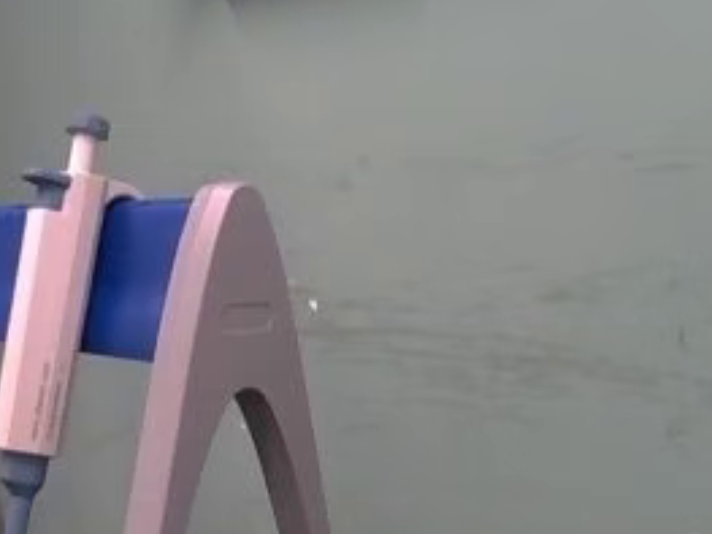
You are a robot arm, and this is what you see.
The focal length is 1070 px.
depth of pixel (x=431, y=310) About 815 millimeters
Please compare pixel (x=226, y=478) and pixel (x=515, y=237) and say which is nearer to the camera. Pixel (x=515, y=237)
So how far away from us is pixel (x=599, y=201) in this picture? About 733 millimeters
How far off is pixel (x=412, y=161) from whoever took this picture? About 824 millimeters
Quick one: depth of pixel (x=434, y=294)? About 813 millimeters
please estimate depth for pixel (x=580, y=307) About 741 millimeters
